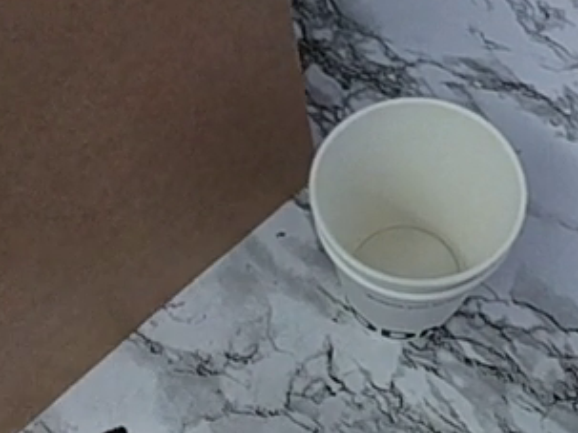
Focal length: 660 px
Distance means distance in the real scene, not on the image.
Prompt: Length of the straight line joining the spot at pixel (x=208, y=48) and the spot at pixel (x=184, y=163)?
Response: Looks like 62 millimeters.

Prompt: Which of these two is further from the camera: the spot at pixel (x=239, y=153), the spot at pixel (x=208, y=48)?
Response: the spot at pixel (x=239, y=153)

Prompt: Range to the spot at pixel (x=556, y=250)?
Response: It's roughly 377 millimeters from the lens.

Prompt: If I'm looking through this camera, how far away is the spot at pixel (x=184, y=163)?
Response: Roughly 308 millimeters from the viewpoint.

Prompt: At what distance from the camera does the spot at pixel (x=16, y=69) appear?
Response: 207 millimeters.

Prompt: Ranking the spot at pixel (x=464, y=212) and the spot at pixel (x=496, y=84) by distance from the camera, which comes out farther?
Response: The spot at pixel (x=496, y=84), I'd say.

